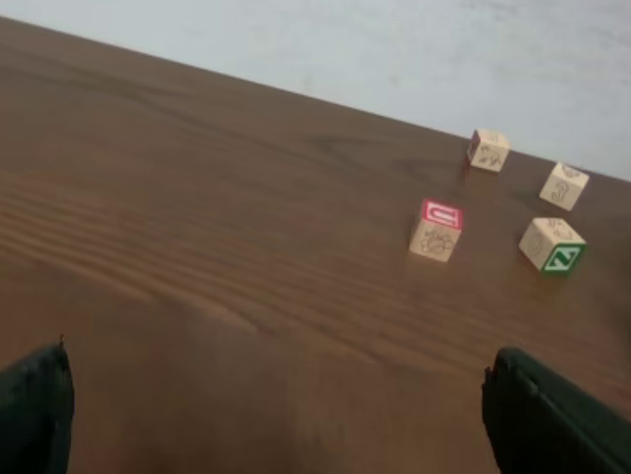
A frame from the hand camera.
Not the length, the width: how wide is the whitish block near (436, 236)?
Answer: around 3.1 cm
